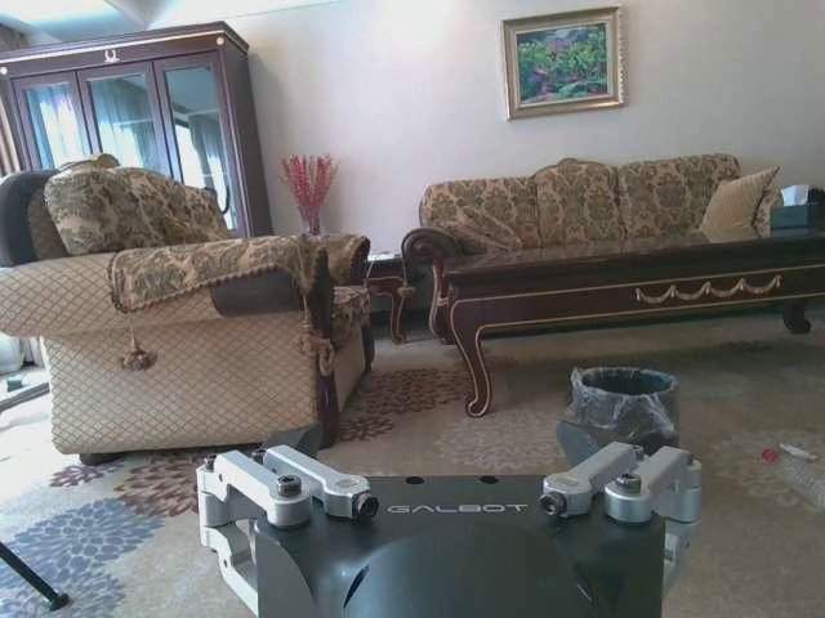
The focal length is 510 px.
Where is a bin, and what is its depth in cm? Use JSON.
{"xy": [624, 402], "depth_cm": 103.0}
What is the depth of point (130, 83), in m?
3.214
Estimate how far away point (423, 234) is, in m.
2.780
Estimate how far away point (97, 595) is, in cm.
98.2
